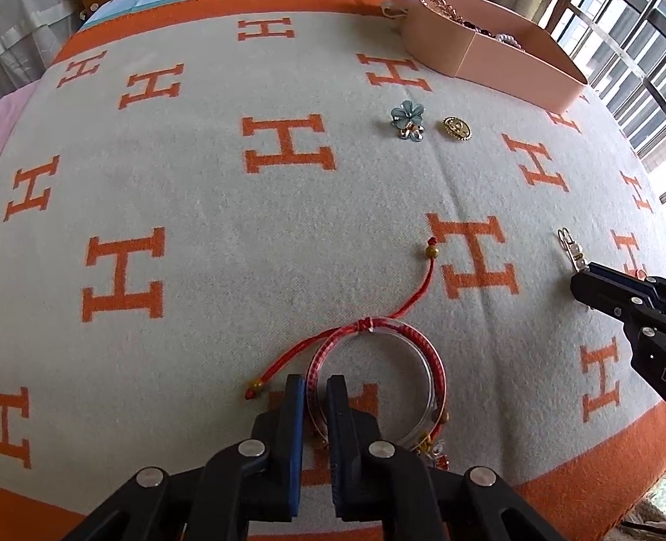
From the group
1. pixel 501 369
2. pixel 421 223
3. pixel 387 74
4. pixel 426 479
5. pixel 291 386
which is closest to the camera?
pixel 426 479

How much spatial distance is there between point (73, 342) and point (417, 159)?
204 millimetres

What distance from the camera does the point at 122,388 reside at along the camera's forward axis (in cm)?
11.3

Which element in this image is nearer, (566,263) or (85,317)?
(85,317)

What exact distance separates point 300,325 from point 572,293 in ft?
0.527

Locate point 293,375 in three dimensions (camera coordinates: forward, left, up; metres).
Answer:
(0.113, 0.014, -0.038)

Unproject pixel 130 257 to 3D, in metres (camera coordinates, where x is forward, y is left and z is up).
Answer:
(0.134, 0.096, 0.008)

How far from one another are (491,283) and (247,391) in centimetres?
12.5

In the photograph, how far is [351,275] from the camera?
144 millimetres

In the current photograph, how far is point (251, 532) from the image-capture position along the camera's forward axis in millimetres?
98

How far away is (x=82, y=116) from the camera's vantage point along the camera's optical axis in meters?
0.167

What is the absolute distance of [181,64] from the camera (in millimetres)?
192

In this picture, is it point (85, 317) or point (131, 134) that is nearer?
point (85, 317)

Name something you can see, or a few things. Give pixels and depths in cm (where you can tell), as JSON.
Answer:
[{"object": "blanket", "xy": [205, 199], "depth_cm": 14.9}, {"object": "red bracelet", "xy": [377, 374]}]

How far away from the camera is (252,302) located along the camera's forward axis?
13.4 cm

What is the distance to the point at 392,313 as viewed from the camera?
139mm

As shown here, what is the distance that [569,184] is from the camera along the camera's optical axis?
194 millimetres

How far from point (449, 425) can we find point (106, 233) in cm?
18.9
